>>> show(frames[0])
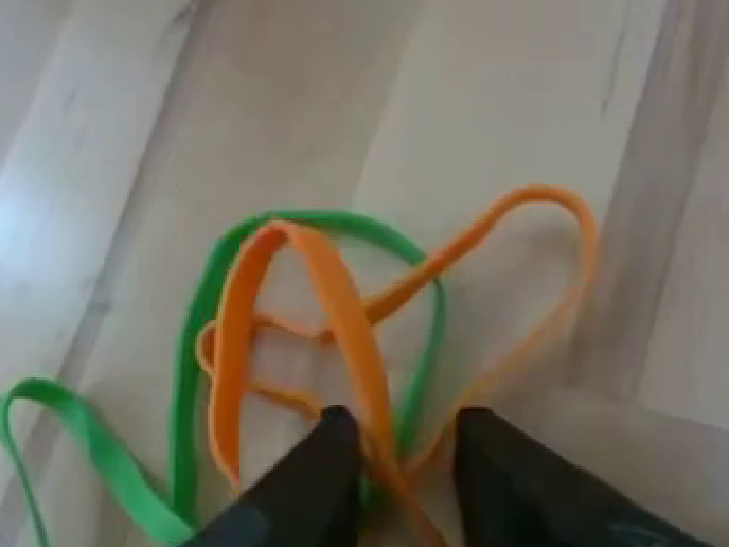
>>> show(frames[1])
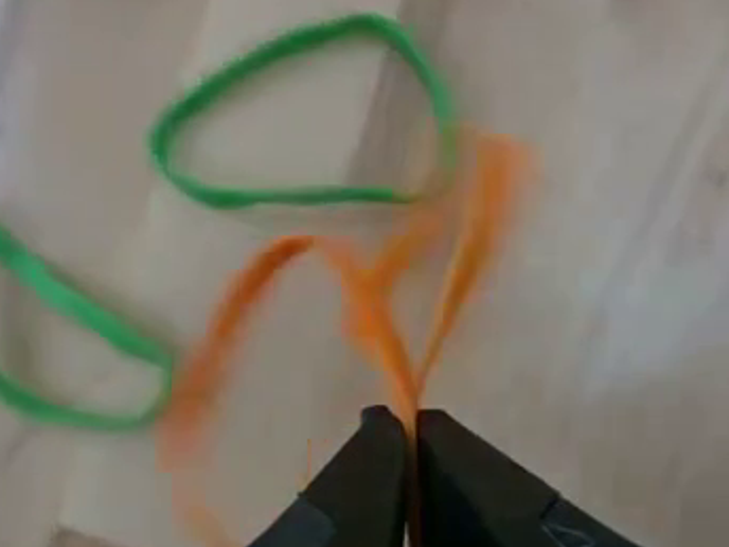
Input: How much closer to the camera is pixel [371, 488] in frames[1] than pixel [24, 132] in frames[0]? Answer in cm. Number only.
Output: 8.0
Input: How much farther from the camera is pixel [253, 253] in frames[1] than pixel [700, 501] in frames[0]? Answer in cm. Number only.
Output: 6.2
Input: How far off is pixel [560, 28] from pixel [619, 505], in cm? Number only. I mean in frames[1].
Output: 10.5
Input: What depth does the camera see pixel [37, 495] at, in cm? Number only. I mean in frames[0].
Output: 12.6
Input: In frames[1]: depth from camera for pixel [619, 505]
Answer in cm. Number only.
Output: 14.5
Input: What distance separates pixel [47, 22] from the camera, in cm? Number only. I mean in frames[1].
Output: 16.8
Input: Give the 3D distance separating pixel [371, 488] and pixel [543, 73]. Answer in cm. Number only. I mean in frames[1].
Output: 11.2
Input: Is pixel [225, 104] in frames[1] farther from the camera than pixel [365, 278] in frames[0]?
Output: yes
